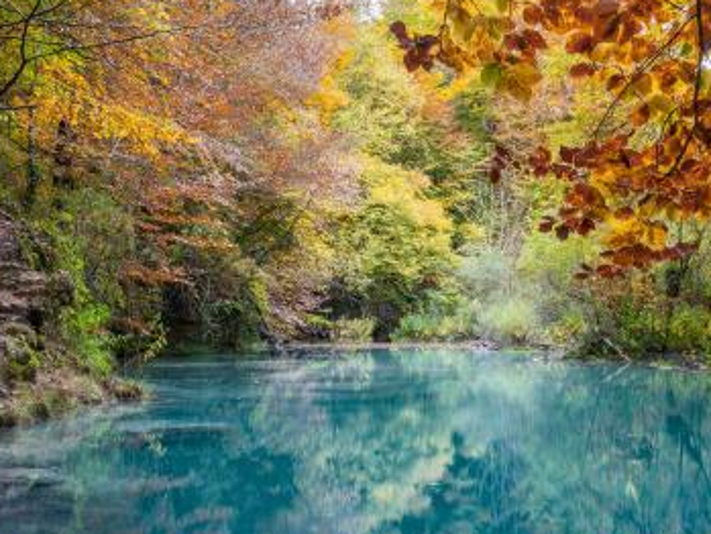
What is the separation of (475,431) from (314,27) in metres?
8.18

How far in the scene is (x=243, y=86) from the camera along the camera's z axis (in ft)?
42.5

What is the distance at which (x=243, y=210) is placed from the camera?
50.0 feet

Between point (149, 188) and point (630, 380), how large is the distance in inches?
291

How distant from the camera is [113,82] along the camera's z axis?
9216 millimetres

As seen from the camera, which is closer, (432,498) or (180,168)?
(432,498)

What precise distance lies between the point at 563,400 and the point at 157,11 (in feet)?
21.5

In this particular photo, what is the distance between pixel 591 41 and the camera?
6.02ft

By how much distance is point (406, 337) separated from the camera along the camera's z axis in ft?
82.5

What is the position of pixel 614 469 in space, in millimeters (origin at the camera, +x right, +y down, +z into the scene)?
(1973, 1547, 6617)

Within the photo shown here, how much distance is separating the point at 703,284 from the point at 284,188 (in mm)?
7111

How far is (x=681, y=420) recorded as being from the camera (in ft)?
29.2

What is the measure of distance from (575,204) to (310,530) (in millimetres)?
3077

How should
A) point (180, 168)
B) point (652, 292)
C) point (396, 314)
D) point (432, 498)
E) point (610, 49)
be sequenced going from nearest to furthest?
point (610, 49) < point (432, 498) < point (180, 168) < point (652, 292) < point (396, 314)

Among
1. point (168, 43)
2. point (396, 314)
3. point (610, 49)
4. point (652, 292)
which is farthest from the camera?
point (396, 314)

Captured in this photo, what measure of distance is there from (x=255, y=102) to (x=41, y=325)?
5.94 meters

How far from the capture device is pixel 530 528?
4.88m

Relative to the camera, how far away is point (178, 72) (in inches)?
381

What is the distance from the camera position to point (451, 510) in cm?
537

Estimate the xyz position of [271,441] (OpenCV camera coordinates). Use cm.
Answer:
(-71, 149, 766)

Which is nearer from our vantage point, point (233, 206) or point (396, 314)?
point (233, 206)

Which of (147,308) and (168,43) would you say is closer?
(168,43)

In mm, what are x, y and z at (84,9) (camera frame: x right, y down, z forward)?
(-2246, -2148, 7533)
